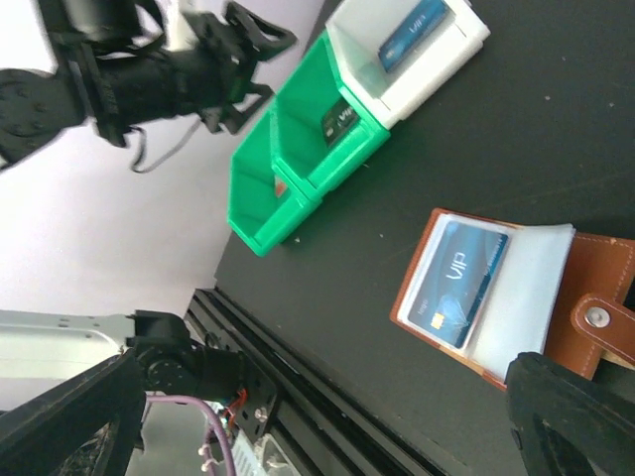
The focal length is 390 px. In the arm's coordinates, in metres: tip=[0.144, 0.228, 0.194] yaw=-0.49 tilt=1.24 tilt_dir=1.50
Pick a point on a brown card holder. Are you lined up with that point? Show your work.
Brown card holder: pixel (598, 275)
Going straight down, the gripper lands at: (614, 438)
Offset right in the picture ≈ 0.028 m (as if seen from straight overhead; perspective puts the point's pixel left of the landing spot)
Offset up in the picture ≈ 0.075 m
Picture right, in the arm's axes = (cos(yaw), sin(yaw)) = (cos(-0.49), sin(-0.49)) = (0.882, -0.471)
Picture up, in the arm's axes = (-sin(yaw), cos(yaw)) = (0.471, 0.882)
Move = offset right * picture right + offset up * picture up = 0.028 * (0.882, -0.471) + 0.075 * (0.471, 0.882) = (0.060, 0.053) m
Goal = tip + move = (0.144, 0.228) + (0.060, 0.053) = (0.204, 0.281) m
Length of the move = sqrt(0.060^2 + 0.053^2) = 0.080 m
Lined up (within 0.02 m)? 0.080 >= 0.02, so no
